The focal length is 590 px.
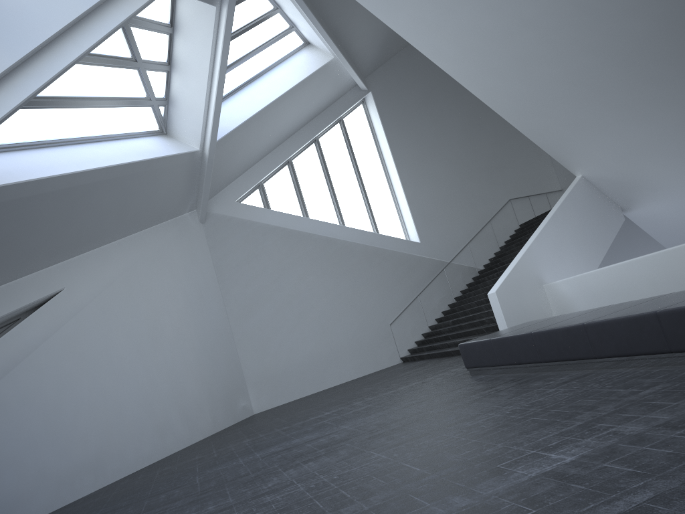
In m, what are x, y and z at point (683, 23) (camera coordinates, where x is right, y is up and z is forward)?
(5.51, 3.77, 9.60)

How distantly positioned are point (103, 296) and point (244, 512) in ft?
25.7

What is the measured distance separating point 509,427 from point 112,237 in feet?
33.3

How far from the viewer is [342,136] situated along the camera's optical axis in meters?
21.3

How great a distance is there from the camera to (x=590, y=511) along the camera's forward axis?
304 centimetres

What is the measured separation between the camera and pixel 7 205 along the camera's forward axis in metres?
9.24

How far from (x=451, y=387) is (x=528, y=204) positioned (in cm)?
1649

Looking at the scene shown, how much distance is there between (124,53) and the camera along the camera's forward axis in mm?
12324

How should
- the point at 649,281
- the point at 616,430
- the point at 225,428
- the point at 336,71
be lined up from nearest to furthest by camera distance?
1. the point at 616,430
2. the point at 649,281
3. the point at 225,428
4. the point at 336,71

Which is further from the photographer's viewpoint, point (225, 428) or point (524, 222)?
point (524, 222)

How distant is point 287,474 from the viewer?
642 centimetres

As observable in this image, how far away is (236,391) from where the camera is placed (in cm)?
1578

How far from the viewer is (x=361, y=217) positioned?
20.7 meters

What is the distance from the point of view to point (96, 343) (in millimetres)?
11309

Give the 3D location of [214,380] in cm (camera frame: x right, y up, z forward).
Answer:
(-322, -310, 1490)

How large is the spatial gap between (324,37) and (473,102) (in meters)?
9.43

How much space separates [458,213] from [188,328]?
11644 mm

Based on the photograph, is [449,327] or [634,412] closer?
[634,412]

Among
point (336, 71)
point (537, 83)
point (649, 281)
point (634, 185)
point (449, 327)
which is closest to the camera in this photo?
point (649, 281)

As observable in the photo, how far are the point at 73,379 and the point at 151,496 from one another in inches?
143

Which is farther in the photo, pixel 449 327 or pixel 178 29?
pixel 449 327

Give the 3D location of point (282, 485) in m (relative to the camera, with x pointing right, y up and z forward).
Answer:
(-0.60, -2.29, 5.94)

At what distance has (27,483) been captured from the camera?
890cm
